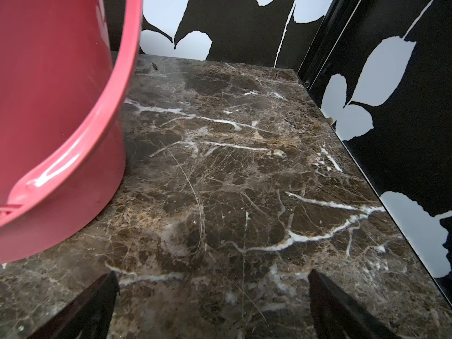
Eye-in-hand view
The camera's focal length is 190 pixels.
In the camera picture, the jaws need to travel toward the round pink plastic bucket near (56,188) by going up.
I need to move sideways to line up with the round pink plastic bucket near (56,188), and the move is 0.065m to the left.
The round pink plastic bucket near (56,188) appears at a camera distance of 0.080m.
